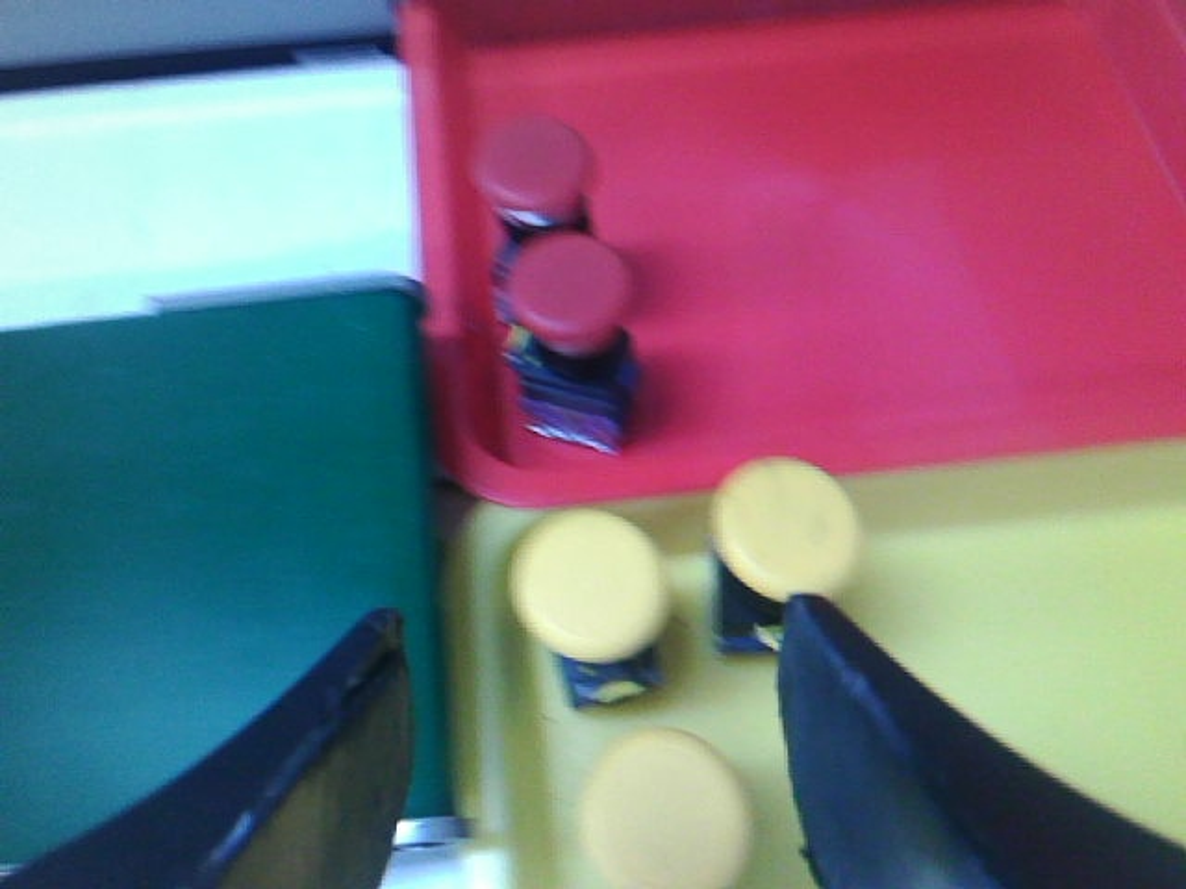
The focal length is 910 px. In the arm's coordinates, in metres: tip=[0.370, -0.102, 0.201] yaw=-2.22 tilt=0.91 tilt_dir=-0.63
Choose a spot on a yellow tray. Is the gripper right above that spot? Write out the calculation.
Yellow tray: pixel (1003, 628)
Spot straight below the gripper: (624, 808)
Offset right in the image ≈ 0.124 m
Offset up in the image ≈ 0.065 m
Image right, in the arm's axes = (cos(yaw), sin(yaw)) = (cos(-2.22), sin(-2.22)) = (-0.605, -0.797)
Image up, in the arm's axes = (-sin(yaw), cos(yaw)) = (0.797, -0.605)
Move = offset right × image right + offset up × image up = 0.124 × (-0.605, -0.797) + 0.065 × (0.797, -0.605) = (-0.023, -0.138) m
New position = tip + move = (0.370, -0.102) + (-0.023, -0.138) = (0.347, -0.240) m
Length of the move = √((-0.023)² + (-0.138)²) = 0.140 m
Lined up (within 0.02 m)? 0.140 ≥ 0.02, so no
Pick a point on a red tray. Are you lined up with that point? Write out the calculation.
Red tray: pixel (892, 241)
Spot straight below the gripper: (624, 808)
Offset right in the image ≈ 0.114 m
Offset up in the image ≈ 0.221 m
Image right, in the arm's axes = (cos(yaw), sin(yaw)) = (cos(-2.22), sin(-2.22)) = (-0.605, -0.797)
Image up, in the arm's axes = (-sin(yaw), cos(yaw)) = (0.797, -0.605)
Move = offset right × image right + offset up × image up = 0.114 × (-0.605, -0.797) + 0.221 × (0.797, -0.605) = (0.107, -0.225) m
New position = tip + move = (0.370, -0.102) + (0.107, -0.225) = (0.477, -0.327) m
Length of the move = √(0.107² + (-0.225)²) = 0.249 m
Lined up (within 0.02 m)? 0.249 ≥ 0.02, so no
